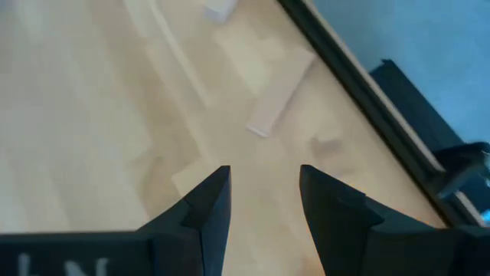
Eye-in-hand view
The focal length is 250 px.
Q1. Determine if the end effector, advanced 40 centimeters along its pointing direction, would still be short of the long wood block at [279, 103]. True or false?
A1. False

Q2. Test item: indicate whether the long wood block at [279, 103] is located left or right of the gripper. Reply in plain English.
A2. Going by the photo, right.

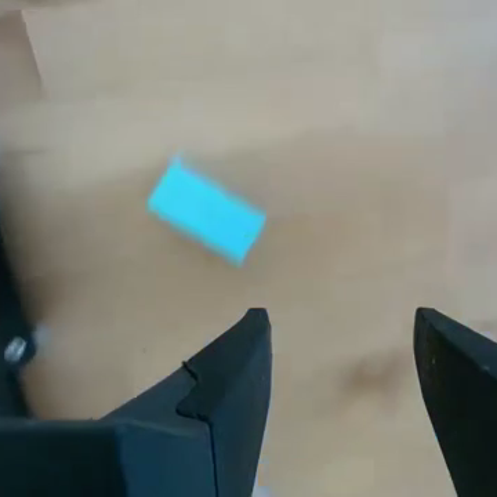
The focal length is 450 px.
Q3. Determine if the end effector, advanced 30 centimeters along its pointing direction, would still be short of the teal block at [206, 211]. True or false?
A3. False

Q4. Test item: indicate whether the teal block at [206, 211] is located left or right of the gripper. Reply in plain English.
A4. Going by the photo, left.

